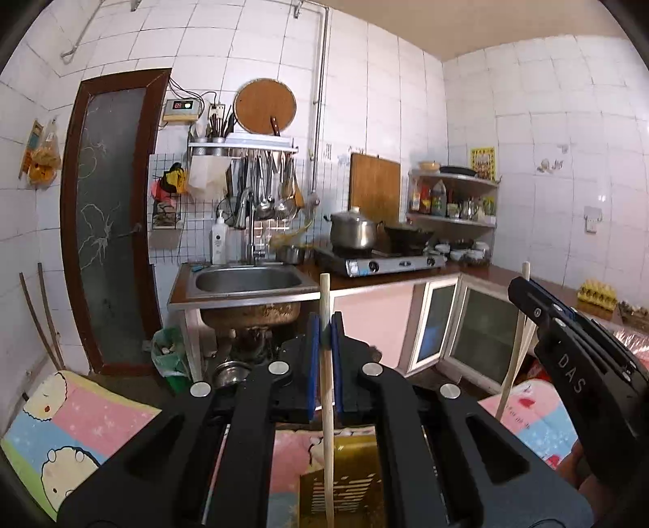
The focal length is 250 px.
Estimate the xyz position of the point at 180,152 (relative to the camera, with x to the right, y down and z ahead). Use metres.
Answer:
(-0.768, -0.567, 1.093)

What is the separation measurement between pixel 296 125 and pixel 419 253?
105.5 centimetres

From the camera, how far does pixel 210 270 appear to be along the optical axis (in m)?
1.140

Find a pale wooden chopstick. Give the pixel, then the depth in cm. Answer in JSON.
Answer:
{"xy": [326, 390], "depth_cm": 10.7}

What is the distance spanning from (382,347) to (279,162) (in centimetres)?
118.4

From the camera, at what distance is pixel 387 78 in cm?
155.9

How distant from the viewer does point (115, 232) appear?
3.353 ft

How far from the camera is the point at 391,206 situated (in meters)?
1.755

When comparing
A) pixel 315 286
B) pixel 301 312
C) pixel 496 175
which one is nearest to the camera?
pixel 315 286

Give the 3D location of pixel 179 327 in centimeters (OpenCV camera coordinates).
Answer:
(-83.4, 39.8, 122.5)

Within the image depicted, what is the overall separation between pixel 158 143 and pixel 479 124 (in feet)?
7.779

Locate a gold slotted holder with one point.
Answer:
[344, 479]

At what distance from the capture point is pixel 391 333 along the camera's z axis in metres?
1.320

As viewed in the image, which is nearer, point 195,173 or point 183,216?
point 195,173

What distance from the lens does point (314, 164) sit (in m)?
1.426

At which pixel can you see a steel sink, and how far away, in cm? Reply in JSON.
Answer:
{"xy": [247, 280], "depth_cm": 106.2}

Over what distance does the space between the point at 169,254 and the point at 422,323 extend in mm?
1469

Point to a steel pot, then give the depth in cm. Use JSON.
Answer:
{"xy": [355, 231], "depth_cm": 120.9}

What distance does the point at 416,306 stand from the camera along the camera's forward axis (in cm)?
132.0

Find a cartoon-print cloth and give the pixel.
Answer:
(72, 422)

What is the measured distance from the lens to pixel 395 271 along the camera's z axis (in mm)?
1211

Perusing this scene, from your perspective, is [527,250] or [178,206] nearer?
[178,206]
